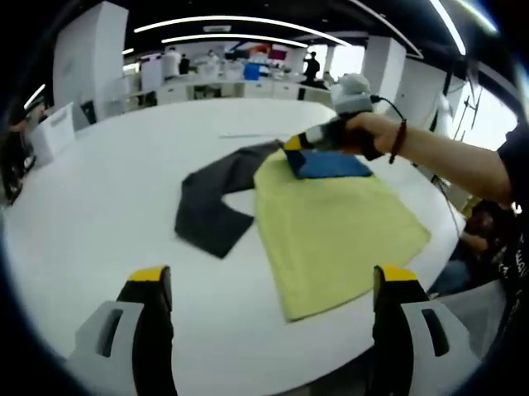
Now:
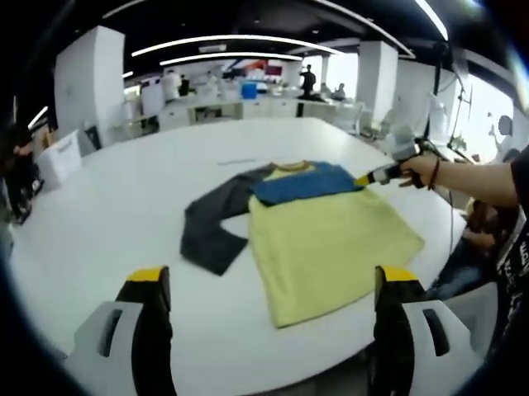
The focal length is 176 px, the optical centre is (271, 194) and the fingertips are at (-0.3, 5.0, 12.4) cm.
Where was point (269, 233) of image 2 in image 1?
[277, 213]
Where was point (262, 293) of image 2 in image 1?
[271, 280]
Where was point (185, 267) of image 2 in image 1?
[182, 248]
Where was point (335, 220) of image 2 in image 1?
[344, 204]
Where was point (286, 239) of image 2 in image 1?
[294, 222]
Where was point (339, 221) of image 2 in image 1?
[348, 205]
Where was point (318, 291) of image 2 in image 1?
[331, 279]
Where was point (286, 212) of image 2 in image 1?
[294, 192]
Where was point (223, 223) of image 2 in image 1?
[225, 199]
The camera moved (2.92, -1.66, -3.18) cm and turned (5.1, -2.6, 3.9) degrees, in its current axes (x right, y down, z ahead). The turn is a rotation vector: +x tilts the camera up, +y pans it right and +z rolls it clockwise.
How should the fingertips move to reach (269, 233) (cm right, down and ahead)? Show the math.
Same point in image 1: (277, 213)
Lens distortion: small
Corrected for the turn = (277, 213) rotated by (-5.1, 2.6, -3.9) degrees = (287, 228)
Parallax in x = 287 - 269 = 18 px
Pixels from centre = 287 - 271 = 16 px
Depth = (focal length * move right - pixels from centre * move ahead) / parallax = (176 * 2.92 - 16 * (-3.18)) / 18 = (513.92 - (-50.88)) / 18 = 564.8 / 18 = 31.4 cm
Right of the camera ~ -0.2 cm
Down from the camera ~ 7.0 cm
From the fingertips = (right, down, depth) - fingertips = (-0.2, 7.0, 31.4) - (-0.3, 5.0, 12.4) = (0.1, 2.0, 19.0) cm
Is that point where the fingertips would close? no
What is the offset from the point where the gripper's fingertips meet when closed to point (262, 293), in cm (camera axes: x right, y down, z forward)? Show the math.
Same point in image 1: (271, 280)
Lens distortion: significant, but it mostly cancels in the depth
Corrected for the turn = (271, 280) rotated by (-5.1, 2.6, -3.9) degrees = (286, 300)
Parallax in x = 286 - 262 = 24 px
Pixels from centre = 286 - 271 = 15 px
Depth = (focal length * move right - pixels from centre * move ahead) / parallax = (176 * 2.92 - 15 * (-3.18)) / 24 = (513.92 - (-47.7)) / 24 = 561.62 / 24 = 23.4 cm
Right of the camera ~ -1.3 cm
Down from the camera ~ 14.8 cm
From the fingertips = (right, down, depth) - fingertips = (-1.3, 14.8, 23.4) - (-0.3, 5.0, 12.4) = (-1.0, 9.8, 11.0) cm
Is that point where the fingertips would close? no
